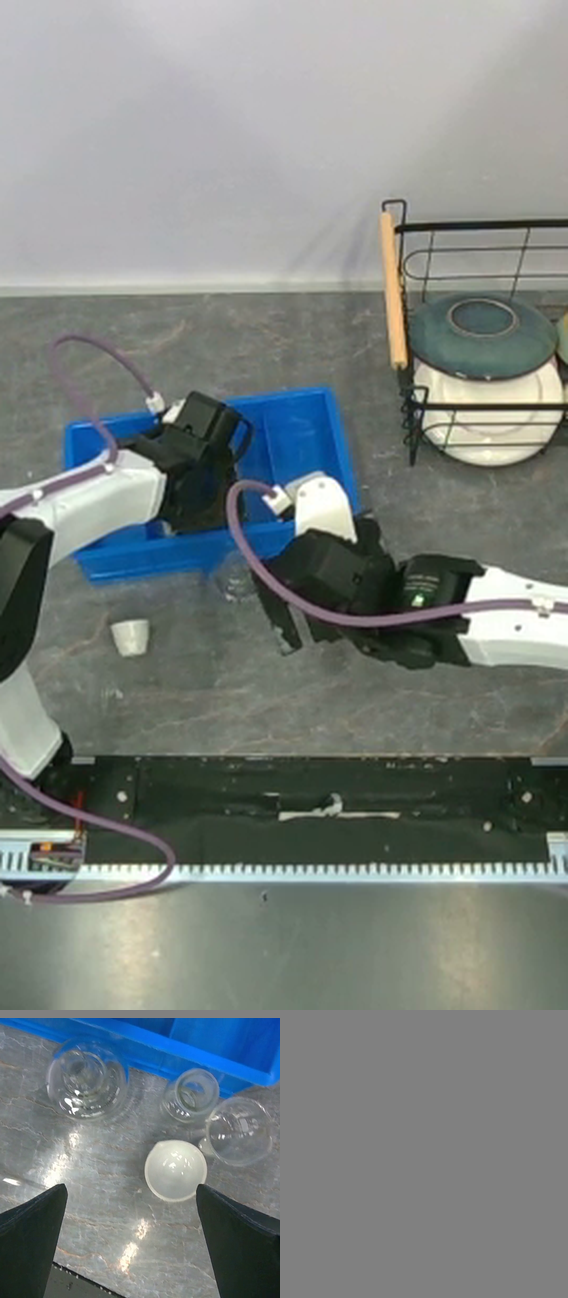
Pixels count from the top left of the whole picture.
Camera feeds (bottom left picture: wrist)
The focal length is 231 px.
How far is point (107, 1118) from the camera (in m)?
0.26
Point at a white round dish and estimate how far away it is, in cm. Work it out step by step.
Location: (175, 1171)
Edge pixels: (144, 1171), (206, 1171)
Span in the image = 206 - 144 = 62 px
True span ~ 6.5 cm
Depth = focal length * true span / span in the image = 231 * 6.5 / 62 = 24.2 cm
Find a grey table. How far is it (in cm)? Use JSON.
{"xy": [95, 1210], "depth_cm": 26.8}
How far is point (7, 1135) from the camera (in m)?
0.26
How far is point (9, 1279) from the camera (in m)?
0.08
